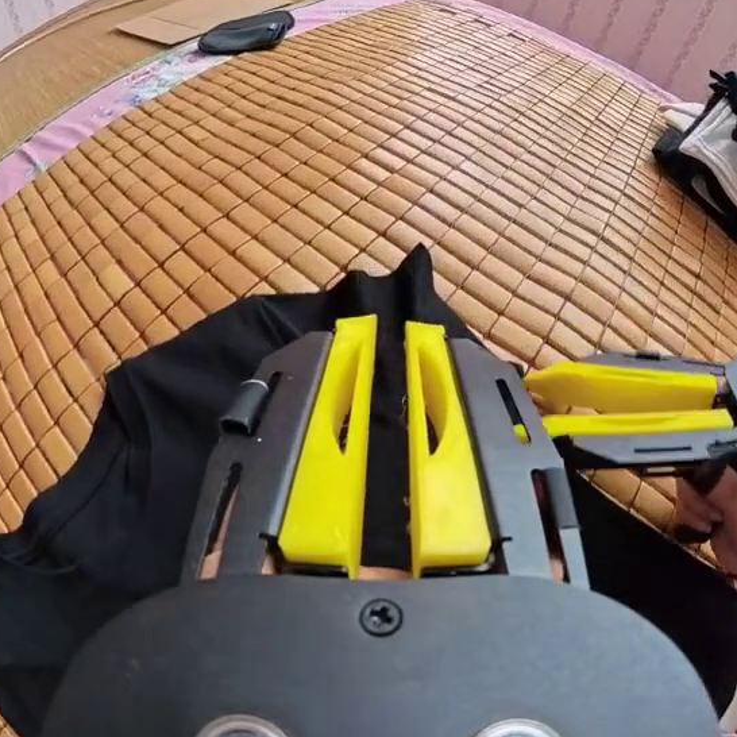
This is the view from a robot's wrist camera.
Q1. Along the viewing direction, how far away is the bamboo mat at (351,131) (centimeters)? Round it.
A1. about 36 centimeters

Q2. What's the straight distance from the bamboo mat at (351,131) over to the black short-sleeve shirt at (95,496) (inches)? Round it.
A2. about 16 inches

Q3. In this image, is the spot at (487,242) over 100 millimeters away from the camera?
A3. yes

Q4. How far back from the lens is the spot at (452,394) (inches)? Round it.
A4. about 4 inches

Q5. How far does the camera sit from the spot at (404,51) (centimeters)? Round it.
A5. about 46 centimeters

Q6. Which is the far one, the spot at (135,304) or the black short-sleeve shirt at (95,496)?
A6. the spot at (135,304)

